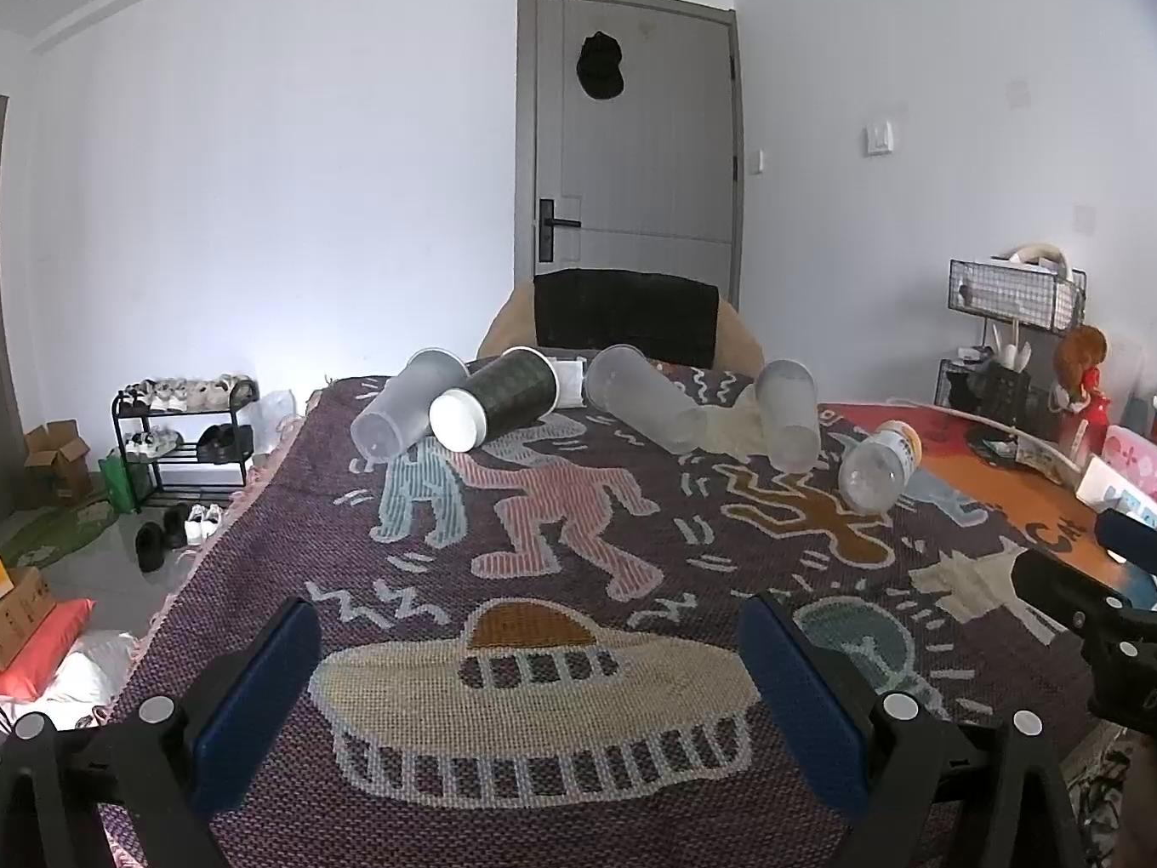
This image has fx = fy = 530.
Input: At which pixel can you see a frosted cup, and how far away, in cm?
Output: (405, 413), 49.7 cm
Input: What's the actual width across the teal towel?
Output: No teal towel in this image
